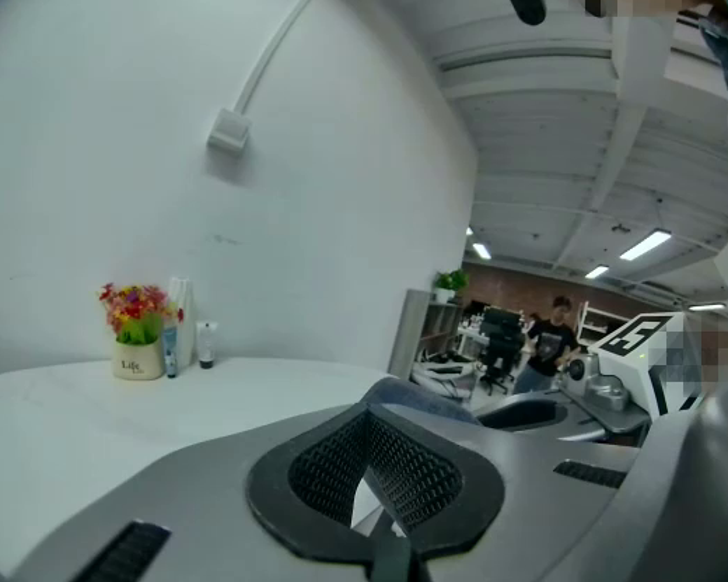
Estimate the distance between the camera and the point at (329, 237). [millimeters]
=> About 742 millimetres.
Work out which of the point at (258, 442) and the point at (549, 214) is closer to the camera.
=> The point at (258, 442) sits closer.
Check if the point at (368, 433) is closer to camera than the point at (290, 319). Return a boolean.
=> true
